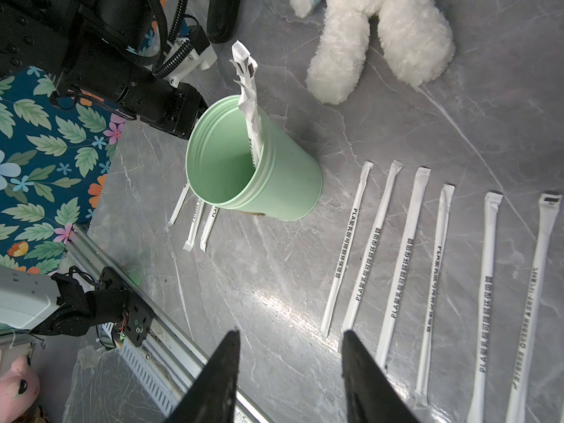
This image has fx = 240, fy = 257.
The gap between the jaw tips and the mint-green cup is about 0.17 metres.
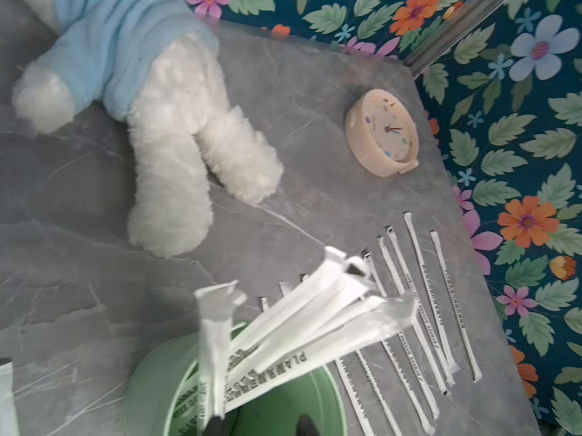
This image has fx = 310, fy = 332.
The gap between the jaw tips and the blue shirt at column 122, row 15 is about 0.28 metres.
